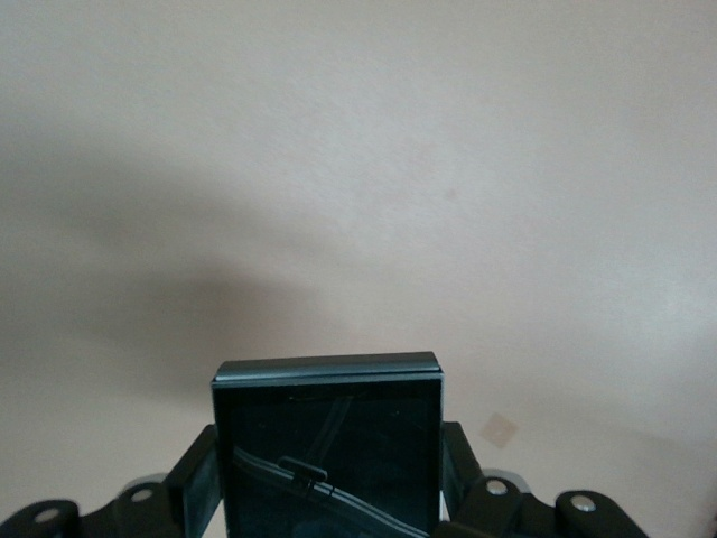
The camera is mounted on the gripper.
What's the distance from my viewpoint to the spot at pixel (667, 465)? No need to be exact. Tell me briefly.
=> It's 42 cm away.
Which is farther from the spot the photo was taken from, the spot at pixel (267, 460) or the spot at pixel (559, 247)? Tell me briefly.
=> The spot at pixel (559, 247) is deeper.
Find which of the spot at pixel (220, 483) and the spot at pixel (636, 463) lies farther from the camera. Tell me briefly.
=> Probably the spot at pixel (636, 463).
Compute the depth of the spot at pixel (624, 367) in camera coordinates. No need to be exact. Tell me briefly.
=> Its depth is about 38 cm.
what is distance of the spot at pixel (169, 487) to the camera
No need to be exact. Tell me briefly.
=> The camera is 12 cm from the spot at pixel (169, 487).
